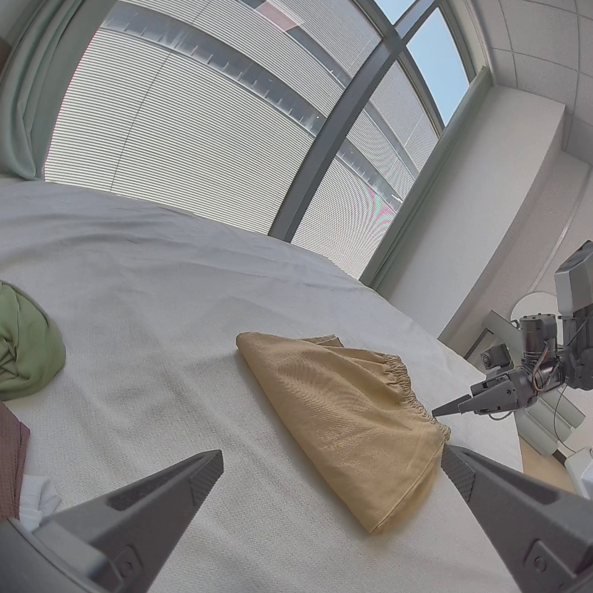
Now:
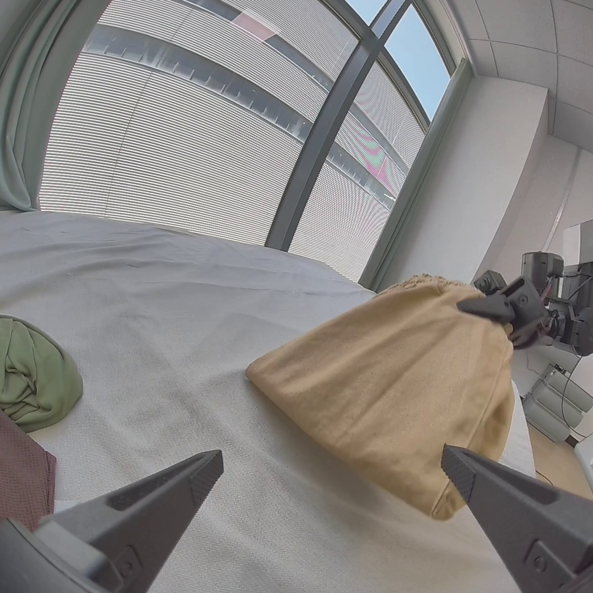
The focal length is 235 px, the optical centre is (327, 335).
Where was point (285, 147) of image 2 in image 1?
[296, 139]
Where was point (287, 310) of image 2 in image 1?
[286, 300]
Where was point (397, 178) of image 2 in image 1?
[406, 180]
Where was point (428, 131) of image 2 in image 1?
[442, 136]
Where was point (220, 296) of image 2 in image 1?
[218, 279]
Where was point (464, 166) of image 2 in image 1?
[474, 174]
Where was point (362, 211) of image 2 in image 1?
[368, 210]
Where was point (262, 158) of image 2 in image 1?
[272, 147]
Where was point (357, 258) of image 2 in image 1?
[359, 256]
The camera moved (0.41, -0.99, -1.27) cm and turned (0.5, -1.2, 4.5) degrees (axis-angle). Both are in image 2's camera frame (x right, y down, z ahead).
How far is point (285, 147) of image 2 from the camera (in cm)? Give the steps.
Same point in image 1: (296, 139)
Lens distortion: too large to triangulate
Estimated depth ≈ 115.9 cm
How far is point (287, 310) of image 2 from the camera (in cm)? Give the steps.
Same point in image 1: (286, 300)
Lens distortion: small
Corrected for the turn = (286, 300) rotated by (-0.5, 1.2, -4.5) degrees = (289, 305)
Disparity in y = 305 - 310 = -5 px, too small to triangulate
Estimated depth ≈ 54.8 cm
